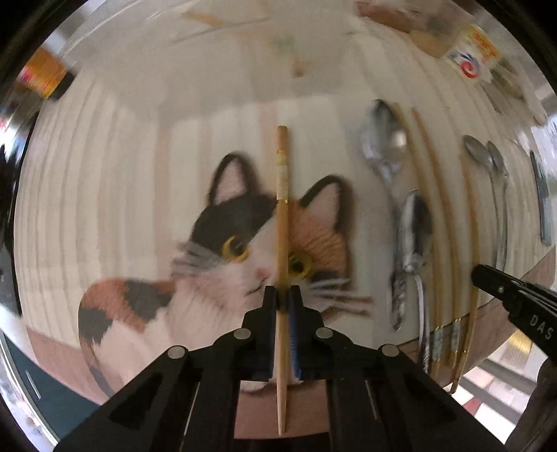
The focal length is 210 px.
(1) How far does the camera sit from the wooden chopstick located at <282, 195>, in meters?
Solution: Roughly 0.132 m.
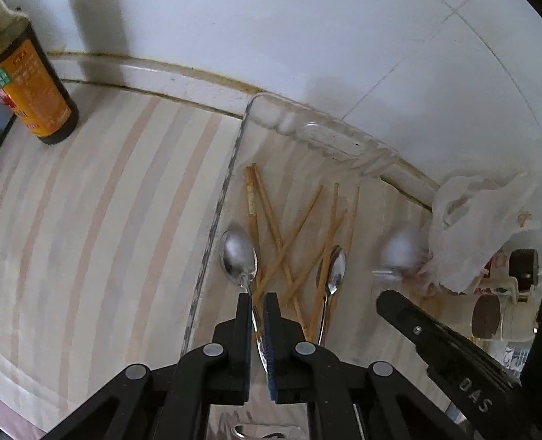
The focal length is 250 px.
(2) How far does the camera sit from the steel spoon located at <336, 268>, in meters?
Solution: Roughly 0.259 m.
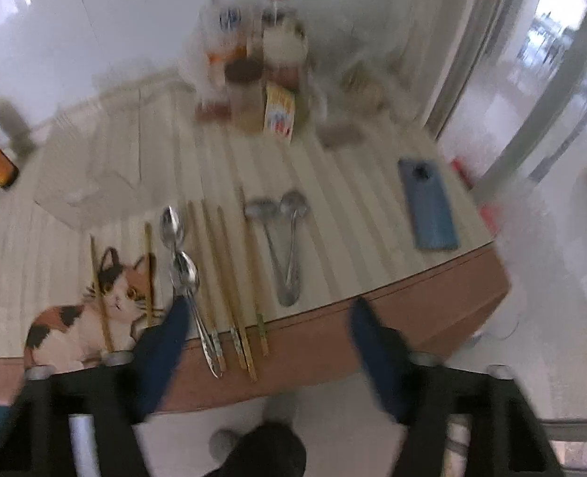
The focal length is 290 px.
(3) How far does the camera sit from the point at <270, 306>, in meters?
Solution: Roughly 0.347 m.
